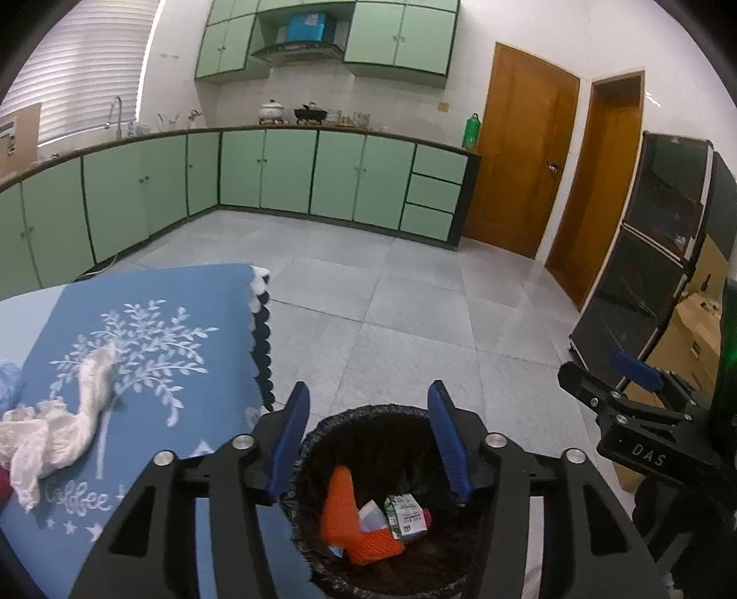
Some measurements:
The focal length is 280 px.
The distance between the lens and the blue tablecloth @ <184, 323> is 246 mm.
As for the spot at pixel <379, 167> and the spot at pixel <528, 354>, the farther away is the spot at pixel <379, 167>.
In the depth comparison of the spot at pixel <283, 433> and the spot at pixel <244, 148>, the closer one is the spot at pixel <283, 433>.
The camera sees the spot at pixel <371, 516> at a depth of 445 mm.
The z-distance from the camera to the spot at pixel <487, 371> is 1012 mm.
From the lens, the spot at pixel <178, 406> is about 170 mm away.
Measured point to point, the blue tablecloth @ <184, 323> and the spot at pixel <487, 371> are 1025 mm apart.
